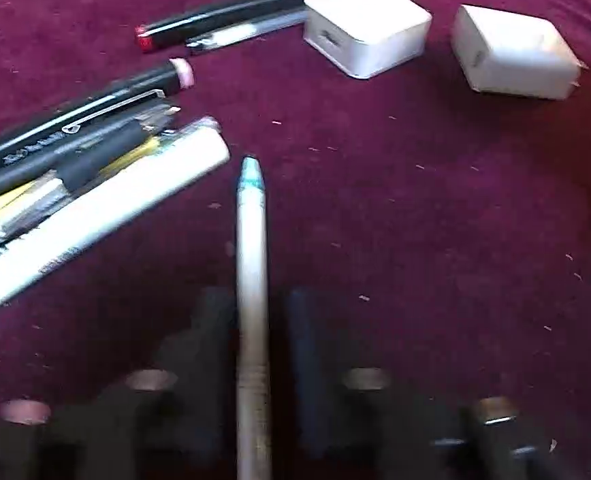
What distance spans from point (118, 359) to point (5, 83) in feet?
0.575

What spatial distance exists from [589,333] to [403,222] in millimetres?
88

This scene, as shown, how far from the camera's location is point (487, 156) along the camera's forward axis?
16.6 centimetres

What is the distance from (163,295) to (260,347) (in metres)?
0.037

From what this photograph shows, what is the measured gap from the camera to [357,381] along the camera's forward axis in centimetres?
8.1

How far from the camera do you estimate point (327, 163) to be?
161 mm

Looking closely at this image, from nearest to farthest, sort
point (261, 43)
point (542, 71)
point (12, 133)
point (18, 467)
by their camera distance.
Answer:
point (18, 467), point (12, 133), point (542, 71), point (261, 43)

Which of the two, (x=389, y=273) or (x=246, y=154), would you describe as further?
(x=246, y=154)

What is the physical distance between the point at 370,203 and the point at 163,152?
78mm

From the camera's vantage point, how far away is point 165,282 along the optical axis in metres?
0.134

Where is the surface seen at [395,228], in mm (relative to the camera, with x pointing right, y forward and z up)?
(36, 148, 4)

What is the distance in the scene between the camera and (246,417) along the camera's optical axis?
0.109m

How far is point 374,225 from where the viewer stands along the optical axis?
148 mm

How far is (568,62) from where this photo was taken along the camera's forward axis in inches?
6.44

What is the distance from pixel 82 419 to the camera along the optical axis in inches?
2.60

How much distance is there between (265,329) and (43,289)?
0.081 meters

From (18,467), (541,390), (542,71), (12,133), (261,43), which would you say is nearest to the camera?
(18,467)

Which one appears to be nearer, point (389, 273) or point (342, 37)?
point (389, 273)

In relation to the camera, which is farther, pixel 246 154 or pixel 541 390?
pixel 246 154

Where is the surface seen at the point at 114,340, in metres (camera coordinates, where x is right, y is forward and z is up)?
(-0.057, 0.124, -0.034)

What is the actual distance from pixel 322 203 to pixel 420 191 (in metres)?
0.039

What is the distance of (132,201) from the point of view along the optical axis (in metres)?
0.137

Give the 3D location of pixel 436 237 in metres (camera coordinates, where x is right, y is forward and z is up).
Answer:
(0.051, 0.147, 0.000)
